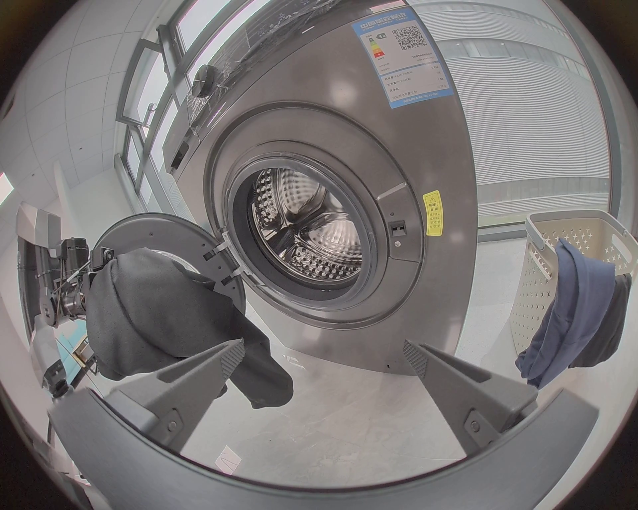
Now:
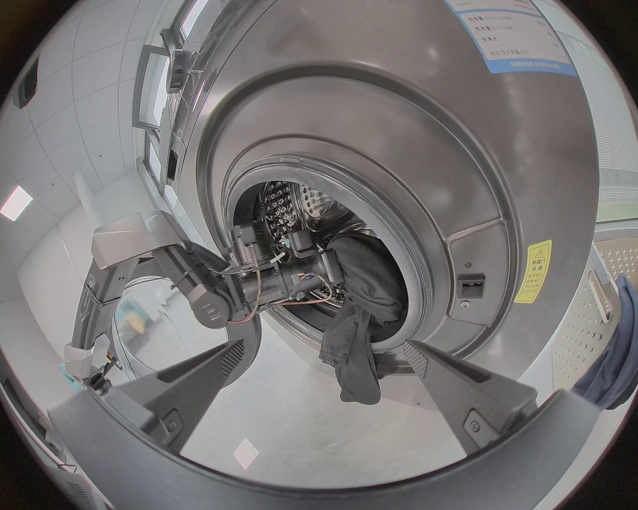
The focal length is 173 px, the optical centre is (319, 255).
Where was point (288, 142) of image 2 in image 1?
[284, 144]
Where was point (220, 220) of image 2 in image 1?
[217, 204]
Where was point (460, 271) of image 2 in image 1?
[389, 219]
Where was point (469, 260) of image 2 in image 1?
[392, 211]
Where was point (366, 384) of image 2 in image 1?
moved
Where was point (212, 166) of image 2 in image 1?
[222, 157]
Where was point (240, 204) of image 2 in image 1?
[241, 187]
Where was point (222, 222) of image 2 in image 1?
[219, 206]
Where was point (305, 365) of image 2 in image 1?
[284, 348]
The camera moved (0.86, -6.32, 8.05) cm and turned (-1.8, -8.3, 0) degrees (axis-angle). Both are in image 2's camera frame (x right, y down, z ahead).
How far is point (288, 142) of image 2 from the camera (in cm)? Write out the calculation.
In image 1: (284, 144)
Lens distortion: too large to triangulate
Estimated depth: about 12.5 cm
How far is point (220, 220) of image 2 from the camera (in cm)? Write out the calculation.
In image 1: (217, 204)
Lens distortion: too large to triangulate
Estimated depth: about 28.1 cm
